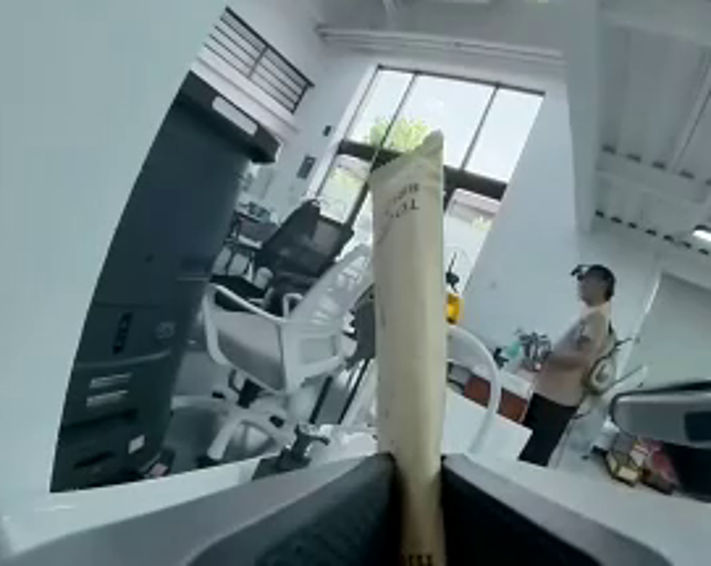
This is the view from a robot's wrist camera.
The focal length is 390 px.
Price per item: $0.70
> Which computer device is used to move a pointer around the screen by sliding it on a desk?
A mouse
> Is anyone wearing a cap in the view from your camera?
Yes, the person on the right is wearing a dark cap.
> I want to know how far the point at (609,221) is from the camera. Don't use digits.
fifteen feet
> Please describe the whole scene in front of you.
The view is tilted and shows a bright, white-walled room with tall windows, office chairs and a large dark cabinet or machine on the left. A slim cream-coloured packet stands upright between the gripper's jaws in the foreground. On the right, a person in a cap and dark trousers stands near a white surface.
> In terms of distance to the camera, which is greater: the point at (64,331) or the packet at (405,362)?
the point at (64,331)
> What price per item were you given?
The price per item is $0.70.
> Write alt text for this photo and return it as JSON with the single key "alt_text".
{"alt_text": "Tilted wrist-camera view of a gripper holding a slim cream-coloured packet in a bright room with office chairs and a person in a cap."}
